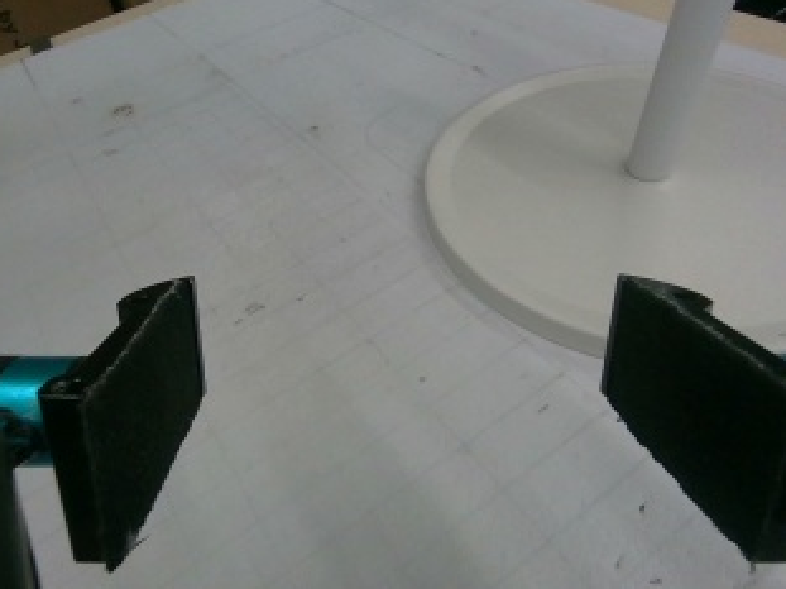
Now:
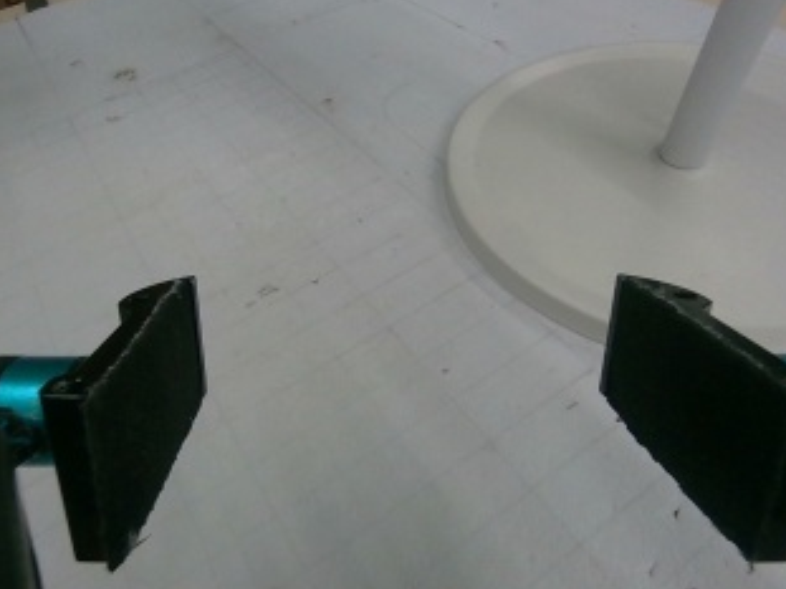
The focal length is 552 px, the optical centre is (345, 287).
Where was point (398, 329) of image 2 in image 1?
[378, 341]
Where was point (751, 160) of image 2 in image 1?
[714, 171]
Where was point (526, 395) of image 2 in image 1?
[500, 400]
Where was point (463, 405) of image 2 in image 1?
[439, 411]
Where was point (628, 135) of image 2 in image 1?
[597, 151]
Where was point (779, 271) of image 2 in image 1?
[739, 275]
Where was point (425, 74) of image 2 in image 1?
[407, 100]
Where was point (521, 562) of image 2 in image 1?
[494, 558]
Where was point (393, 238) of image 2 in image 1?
[374, 256]
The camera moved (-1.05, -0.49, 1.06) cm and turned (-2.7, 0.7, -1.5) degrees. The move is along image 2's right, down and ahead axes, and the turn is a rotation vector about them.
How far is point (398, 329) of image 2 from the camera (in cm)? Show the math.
Match in image 1: (378, 341)
Lens distortion: small
With the camera's turn undone = (378, 341) rotated by (2.7, -0.7, 1.5) degrees = (370, 316)
Disparity in x = 370 - 398 = -28 px
Pixels from centre = 370 - 345 = 25 px
Depth = (focal length * move right - pixels from centre * move ahead) / disparity = (552 * (-1.05) - 25 * 1.06) / (-28) = (-579.6 - 26.5) / (-28) = -606.1 / (-28) = 21.6 cm
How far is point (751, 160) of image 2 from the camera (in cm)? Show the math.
Match in image 1: (714, 171)
Lens distortion: small
With the camera's turn undone = (714, 171) rotated by (2.7, -0.7, 1.5) degrees = (711, 154)
Disparity in x = 711 - 751 = -40 px
Pixels from centre = 711 - 345 = 366 px
Depth = (focal length * move right - pixels from centre * move ahead) / disparity = (552 * (-1.05) - 366 * 1.06) / (-40) = (-579.6 - 387.96) / (-40) = -967.56 / (-40) = 24.2 cm
